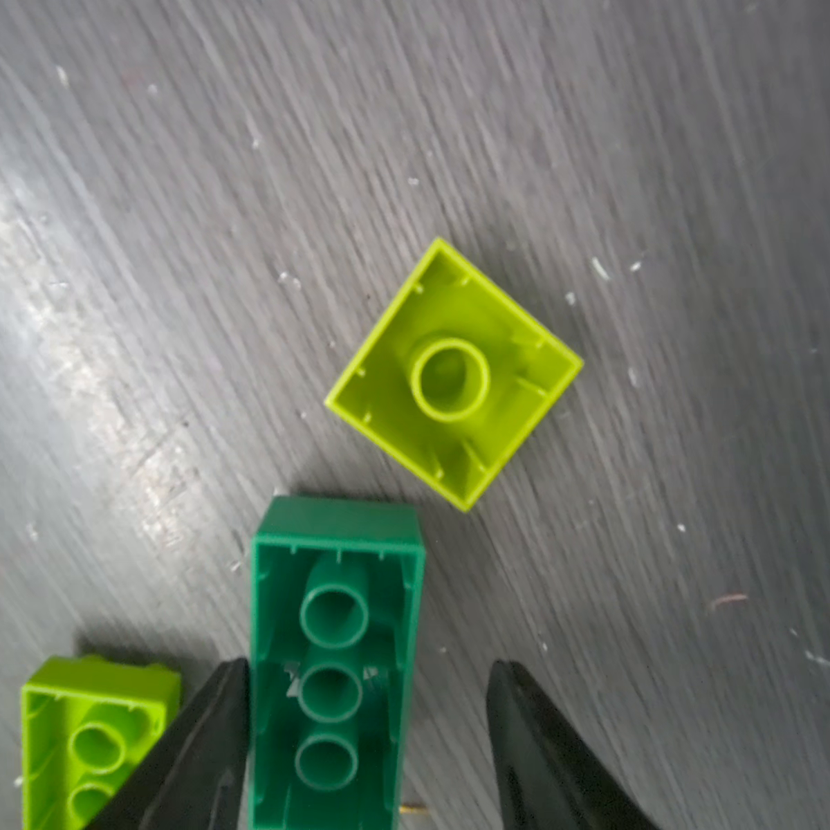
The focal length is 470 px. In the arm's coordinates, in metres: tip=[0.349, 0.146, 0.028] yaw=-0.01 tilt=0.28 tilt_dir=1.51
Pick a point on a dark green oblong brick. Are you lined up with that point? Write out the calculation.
Dark green oblong brick: at (330, 682)
Going straight down, the gripper lands at: (384, 683)
Gap right in the image ≈ -0.010 m
Gap up in the image ≈ 0.001 m
Image right, in the arm's axes = (cos(yaw), sin(yaw)) = (cos(-0.01), sin(-0.01)) = (1.000, -0.010)
Image up, in the arm's axes = (-sin(yaw), cos(yaw)) = (0.010, 1.000)
Move = gap right * image right + gap up * image up = -0.010 * (1.000, -0.010) + 0.001 * (0.010, 1.000) = (-0.010, 0.001) m
New position = tip + move = (0.349, 0.146) + (-0.010, 0.001) = (0.339, 0.147) m
Distance to move = sqrt((-0.010)^2 + 0.001^2) = 0.010 m
Lined up (within 0.02 m)? 0.010 < 0.02, so yes
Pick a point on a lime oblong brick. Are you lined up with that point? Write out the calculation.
Lime oblong brick: at (90, 739)
Going straight down, the gripper lands at: (384, 683)
Gap right in the image ≈ -0.069 m
Gap up in the image ≈ -0.025 m
Image right, in the arm's axes = (cos(yaw), sin(yaw)) = (cos(-0.01), sin(-0.01)) = (1.000, -0.010)
Image up, in the arm's axes = (-sin(yaw), cos(yaw)) = (0.010, 1.000)
Move = gap right * image right + gap up * image up = -0.069 * (1.000, -0.010) + (-0.025) * (0.010, 1.000) = (-0.069, -0.024) m
New position = tip + move = (0.349, 0.146) + (-0.069, -0.024) = (0.280, 0.122) m
Distance to move = sqrt((-0.069)^2 + (-0.024)^2) = 0.073 m
Lined up (within 0.02 m)? 0.073 >= 0.02, so no
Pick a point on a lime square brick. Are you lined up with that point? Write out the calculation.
Lime square brick: at (454, 374)
Going straight down, the gripper lands at: (384, 683)
Gap right in the image ≈ 0.012 m
Gap up in the image ≈ 0.058 m
Image right, in the arm's axes = (cos(yaw), sin(yaw)) = (cos(-0.01), sin(-0.01)) = (1.000, -0.010)
Image up, in the arm's axes = (-sin(yaw), cos(yaw)) = (0.010, 1.000)
Move = gap right * image right + gap up * image up = 0.012 * (1.000, -0.010) + 0.058 * (0.010, 1.000) = (0.013, 0.058) m
New position = tip + move = (0.349, 0.146) + (0.013, 0.058) = (0.362, 0.204) m
Distance to move = sqrt(0.013^2 + 0.058^2) = 0.059 m
Lined up (within 0.02 m)? 0.059 >= 0.02, so no
